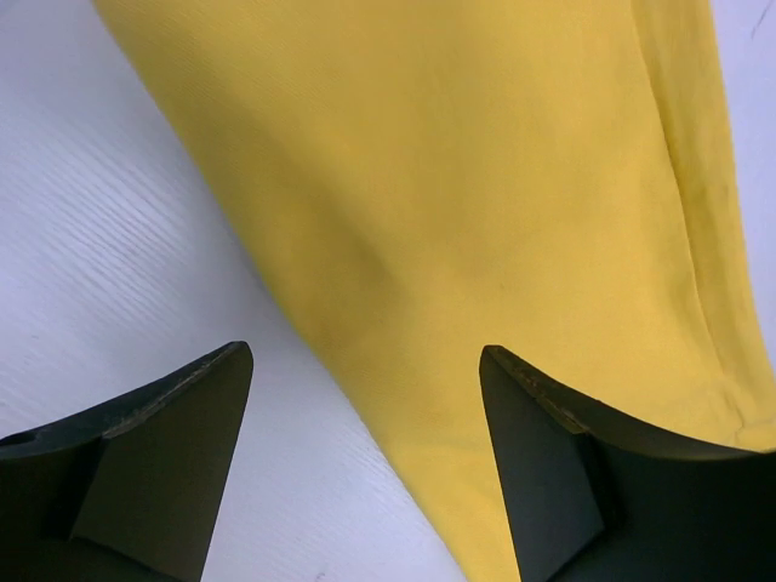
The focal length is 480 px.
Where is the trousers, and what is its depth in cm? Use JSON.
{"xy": [485, 182], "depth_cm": 21.8}
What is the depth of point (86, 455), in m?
0.07
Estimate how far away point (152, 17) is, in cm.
16.2
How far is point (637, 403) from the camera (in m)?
0.30
